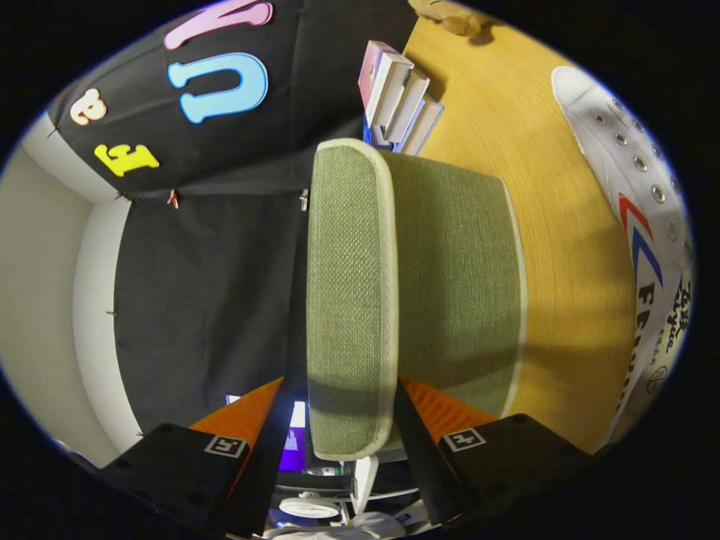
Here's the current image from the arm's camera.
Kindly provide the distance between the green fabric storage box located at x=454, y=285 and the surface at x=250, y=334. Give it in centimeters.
Approximately 92.2 cm.
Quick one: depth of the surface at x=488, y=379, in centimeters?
Close to 15.6 cm.
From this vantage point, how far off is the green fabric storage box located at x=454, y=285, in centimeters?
About 15.7 cm.
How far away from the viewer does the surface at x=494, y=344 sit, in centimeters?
I'd say 16.0 cm.
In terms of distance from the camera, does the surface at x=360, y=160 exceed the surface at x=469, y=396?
No
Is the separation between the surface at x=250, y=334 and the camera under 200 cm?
Yes
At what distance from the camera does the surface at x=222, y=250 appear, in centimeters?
It's roughly 91.9 cm from the lens.
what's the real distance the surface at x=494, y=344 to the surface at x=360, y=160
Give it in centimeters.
I get 17.3 cm.
